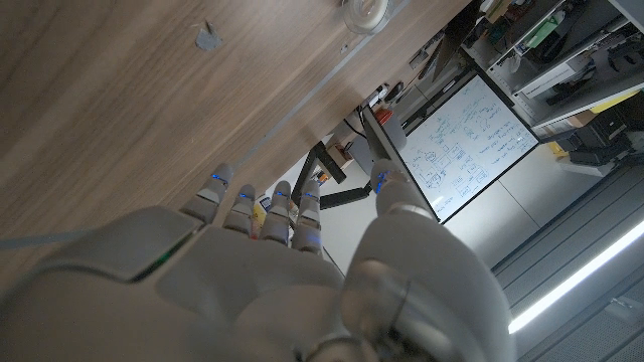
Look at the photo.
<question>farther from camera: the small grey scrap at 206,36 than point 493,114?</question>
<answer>no</answer>
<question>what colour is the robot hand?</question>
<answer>The robot hand is light grey.</answer>
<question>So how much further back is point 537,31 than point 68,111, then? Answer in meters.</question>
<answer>1.28 m</answer>
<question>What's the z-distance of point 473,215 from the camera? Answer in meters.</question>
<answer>2.00 m</answer>
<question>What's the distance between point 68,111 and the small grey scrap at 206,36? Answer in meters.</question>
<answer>0.11 m</answer>
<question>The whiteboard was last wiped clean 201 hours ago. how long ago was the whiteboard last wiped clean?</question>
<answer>It was last wiped clean 201 hours ago.</answer>
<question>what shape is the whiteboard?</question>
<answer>Rectangular.</answer>
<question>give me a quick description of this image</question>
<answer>A wrist camera view of a grey robot hand by a wood-grain surface, with a whiteboard covered in writing, cluttered shelves and a lit ceiling light in the background.</answer>
